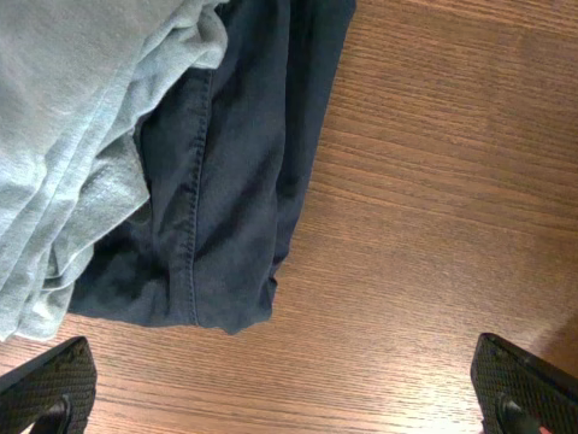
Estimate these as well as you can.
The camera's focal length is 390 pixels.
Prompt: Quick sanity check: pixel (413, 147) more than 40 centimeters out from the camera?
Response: No.

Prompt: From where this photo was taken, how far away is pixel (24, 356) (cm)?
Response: 24.8

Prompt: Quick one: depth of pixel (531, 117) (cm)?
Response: 20.9

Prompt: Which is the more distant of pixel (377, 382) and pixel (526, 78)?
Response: pixel (377, 382)

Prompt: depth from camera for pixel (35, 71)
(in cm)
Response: 11.8

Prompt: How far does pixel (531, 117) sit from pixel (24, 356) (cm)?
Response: 33.5

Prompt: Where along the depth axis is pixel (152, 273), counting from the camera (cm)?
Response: 19.4

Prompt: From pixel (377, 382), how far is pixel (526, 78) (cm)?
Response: 19.7

